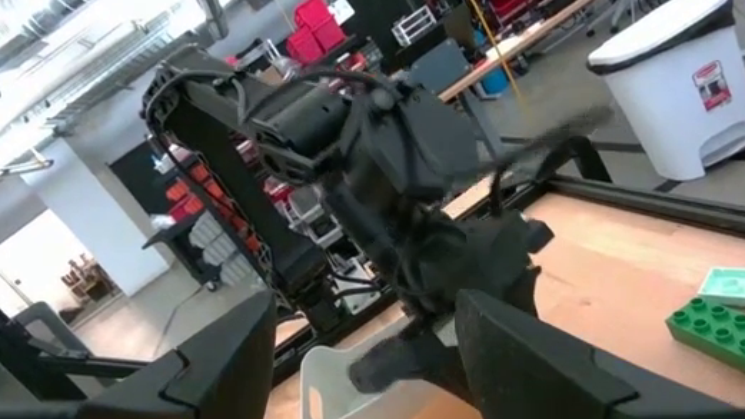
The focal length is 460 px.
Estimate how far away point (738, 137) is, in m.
1.71
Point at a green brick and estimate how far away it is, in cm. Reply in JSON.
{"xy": [709, 326], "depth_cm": 32.3}
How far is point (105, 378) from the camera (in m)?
0.64
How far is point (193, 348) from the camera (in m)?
0.07
